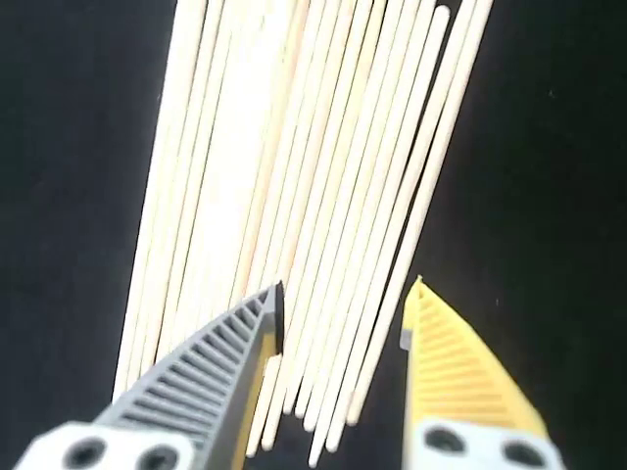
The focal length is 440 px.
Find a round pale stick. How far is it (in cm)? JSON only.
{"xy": [393, 161], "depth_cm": 17.1}
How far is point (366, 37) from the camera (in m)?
0.165
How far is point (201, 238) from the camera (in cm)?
18.8
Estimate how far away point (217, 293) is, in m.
0.190
